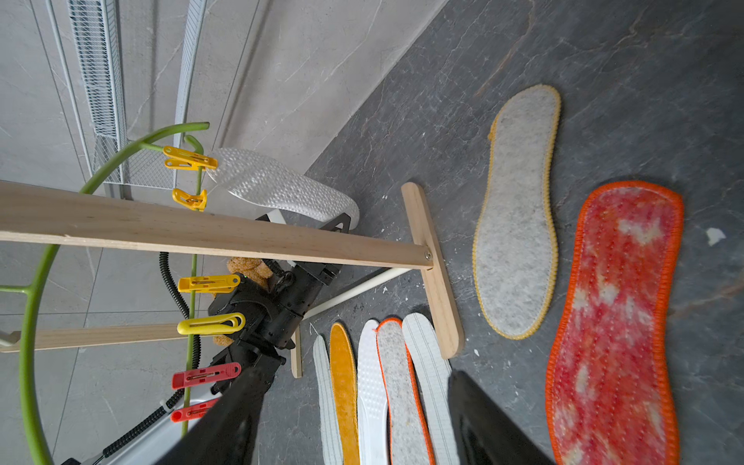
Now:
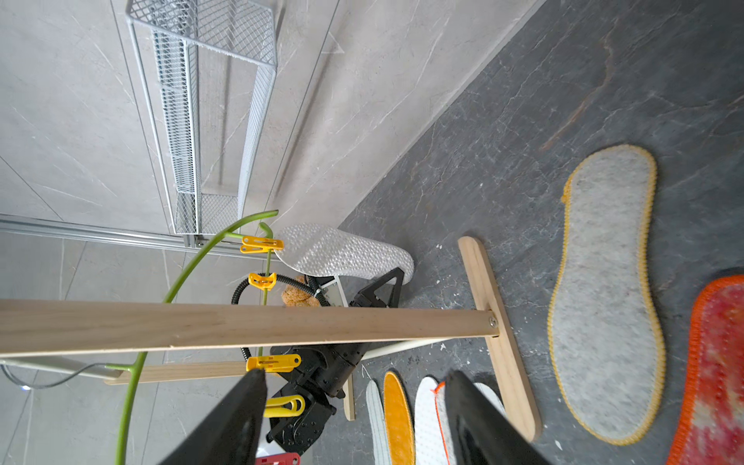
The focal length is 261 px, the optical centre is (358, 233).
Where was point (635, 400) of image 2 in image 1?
[534, 298]
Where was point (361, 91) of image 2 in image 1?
[311, 34]
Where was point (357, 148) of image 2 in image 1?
[308, 102]
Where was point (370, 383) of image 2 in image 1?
[317, 338]
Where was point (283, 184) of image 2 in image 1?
[227, 138]
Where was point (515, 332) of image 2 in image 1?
[447, 263]
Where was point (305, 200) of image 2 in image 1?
hidden
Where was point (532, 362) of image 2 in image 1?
[459, 287]
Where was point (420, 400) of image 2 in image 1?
[363, 342]
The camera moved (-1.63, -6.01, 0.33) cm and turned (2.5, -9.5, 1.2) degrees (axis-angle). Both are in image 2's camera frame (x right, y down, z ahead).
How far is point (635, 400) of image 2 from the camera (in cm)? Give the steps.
Same point in image 1: (534, 298)
Lens distortion: small, but non-square pixels can throw off triangulation
Depth by eye ≈ 20.5 cm
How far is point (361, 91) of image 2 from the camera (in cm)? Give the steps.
Same point in image 1: (311, 34)
Lens distortion: small, but non-square pixels can throw off triangulation
Depth by eye ≈ 45.0 cm
